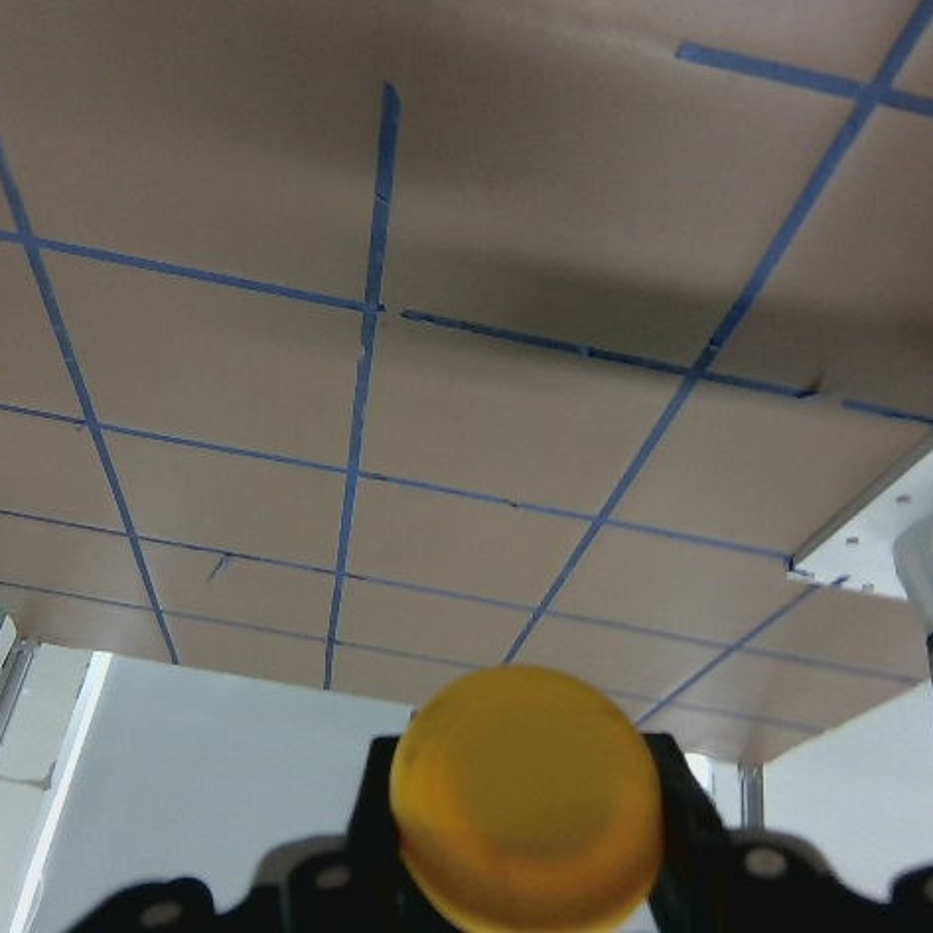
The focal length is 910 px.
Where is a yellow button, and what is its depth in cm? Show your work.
Location: (521, 784)
Opposite edges: (391, 799), (659, 799)
Size in the image = 659 - 391 = 268 px
Physical size ≈ 4.0 cm
Depth = focal length · physical size / size in the image = 910 · 4.0 / 268 = 13.6 cm
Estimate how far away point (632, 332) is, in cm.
63.6
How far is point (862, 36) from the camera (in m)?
0.43
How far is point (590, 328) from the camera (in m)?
0.64
